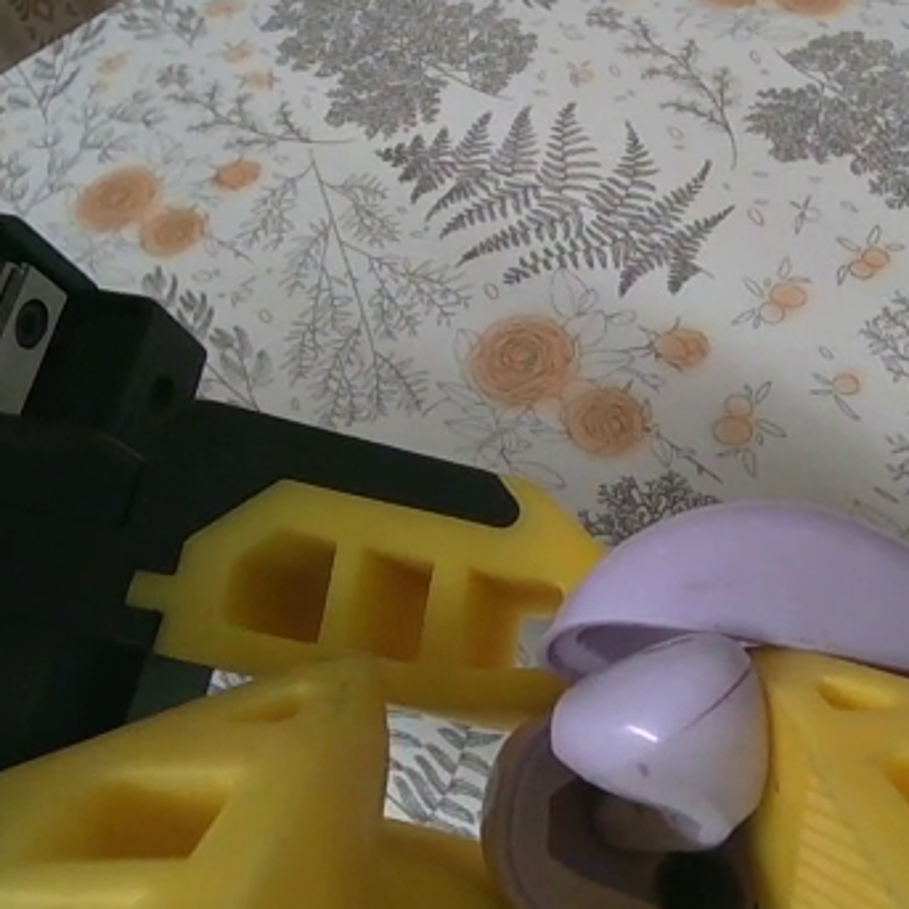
(1) Which way in the frame, right or left, does the lilac charging case near x=809, y=584 need to be nudged to align with the gripper?
Solution: left
(2) From the camera's view, does the lilac charging case near x=809, y=584 sit to the right or to the left of the lilac earbud near x=666, y=724?
Solution: right
